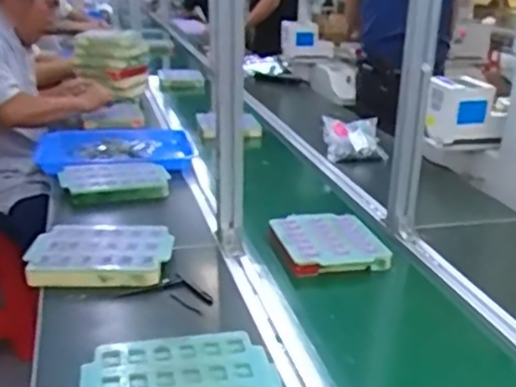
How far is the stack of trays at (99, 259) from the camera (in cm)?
108.2
